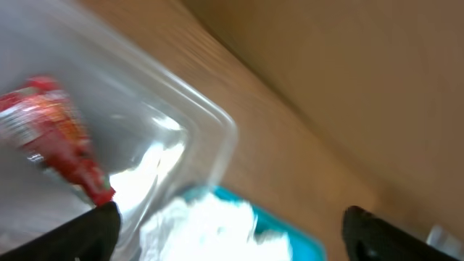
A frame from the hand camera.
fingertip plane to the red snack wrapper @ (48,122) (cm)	10.6
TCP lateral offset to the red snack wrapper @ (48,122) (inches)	left by 6.0
